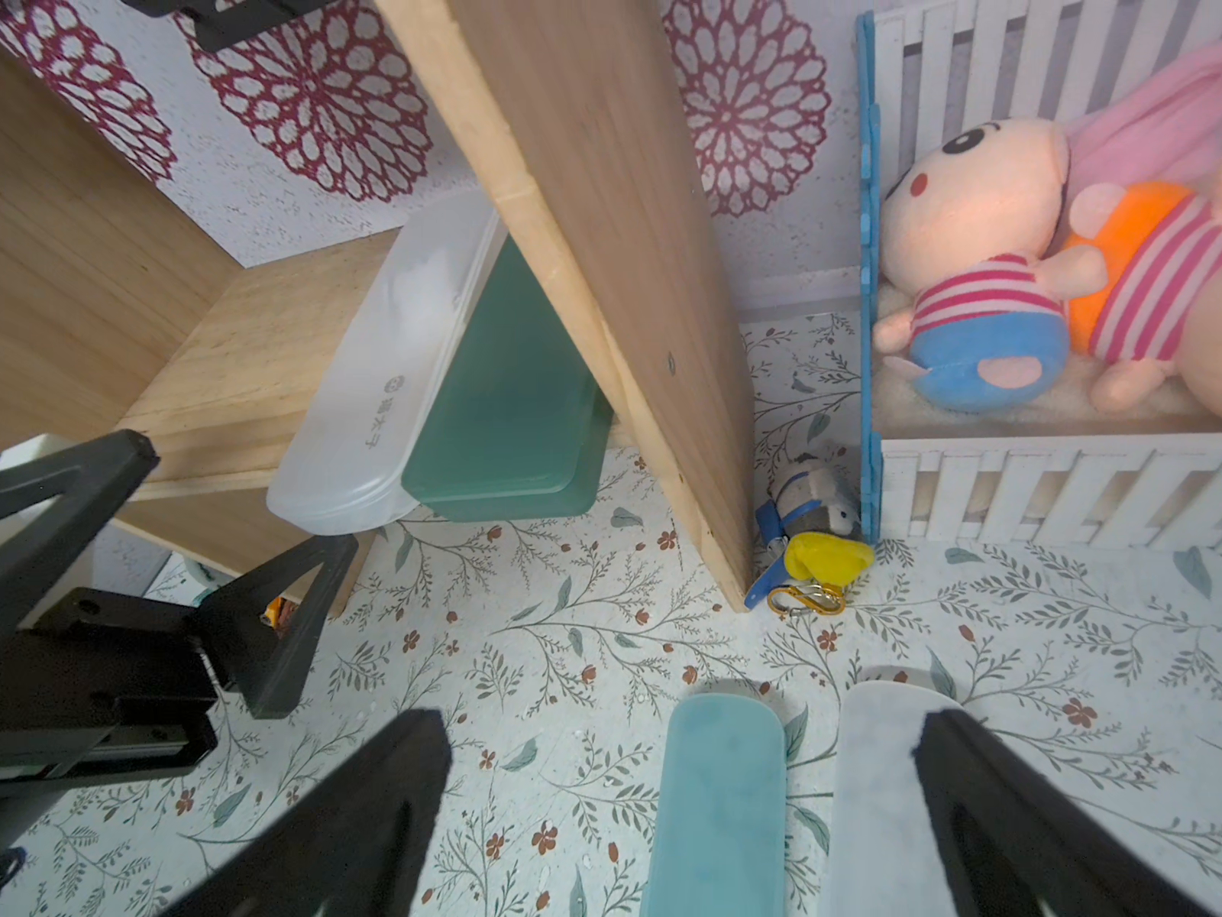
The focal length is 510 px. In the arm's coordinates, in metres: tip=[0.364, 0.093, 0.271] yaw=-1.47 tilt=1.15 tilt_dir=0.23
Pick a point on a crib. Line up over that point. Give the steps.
Crib: at (1155, 479)
Where the gripper would land: (810, 836)
Error right in the image ~ 0.205 m
Error up in the image ~ 0.137 m
Image right, in the arm's axes = (cos(yaw), sin(yaw)) = (cos(-1.47), sin(-1.47)) = (0.101, -0.995)
Image up, in the arm's axes = (-sin(yaw), cos(yaw)) = (0.995, 0.101)
Move = error right * image right + error up * image up = 0.205 * (0.101, -0.995) + 0.137 * (0.995, 0.101) = (0.157, -0.190) m
New position = tip + move = (0.364, 0.093) + (0.157, -0.190) = (0.521, -0.097) m
Length of the move = sqrt(0.157**2 + (-0.190)**2) = 0.246 m
Lined up before moving (within 0.02 m)? 0.246 >= 0.02, so no
